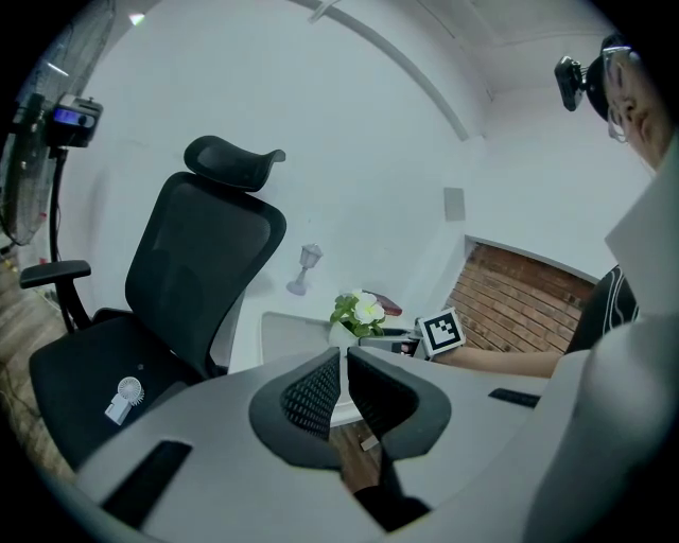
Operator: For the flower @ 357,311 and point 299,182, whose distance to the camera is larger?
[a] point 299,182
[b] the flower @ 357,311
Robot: [a] point 299,182
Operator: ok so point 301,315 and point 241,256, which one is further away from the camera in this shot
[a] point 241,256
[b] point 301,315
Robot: [b] point 301,315
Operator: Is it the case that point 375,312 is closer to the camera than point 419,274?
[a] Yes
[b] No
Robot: [a] Yes
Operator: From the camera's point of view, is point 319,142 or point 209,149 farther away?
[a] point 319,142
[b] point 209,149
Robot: [a] point 319,142
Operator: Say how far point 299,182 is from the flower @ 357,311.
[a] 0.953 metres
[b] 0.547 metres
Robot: [b] 0.547 metres
